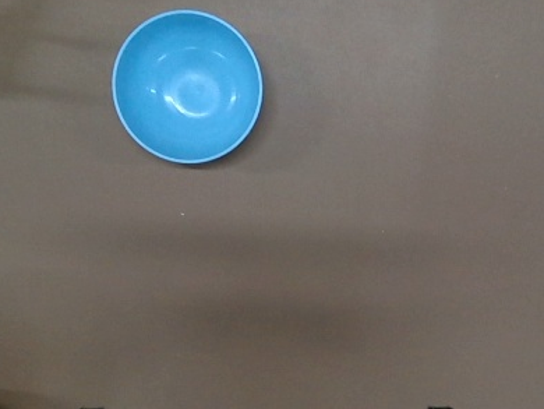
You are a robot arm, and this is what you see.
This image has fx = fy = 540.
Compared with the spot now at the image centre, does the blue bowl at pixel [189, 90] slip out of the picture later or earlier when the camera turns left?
later
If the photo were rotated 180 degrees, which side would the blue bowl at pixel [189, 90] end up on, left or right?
right
